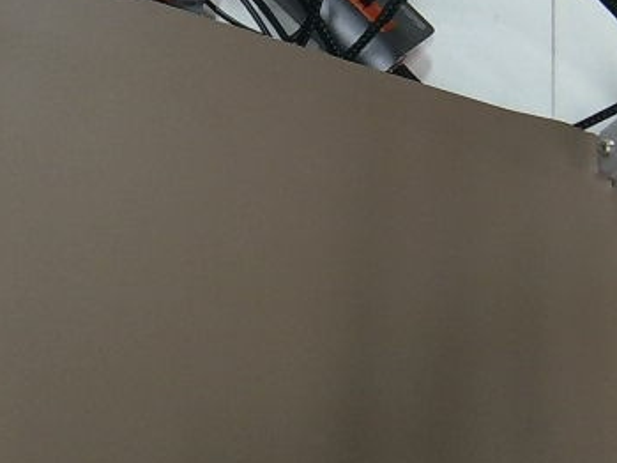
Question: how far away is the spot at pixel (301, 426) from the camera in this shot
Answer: About 33 cm.

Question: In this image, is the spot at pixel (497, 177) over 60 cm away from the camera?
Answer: No.

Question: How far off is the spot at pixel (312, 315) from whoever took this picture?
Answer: About 35 cm.

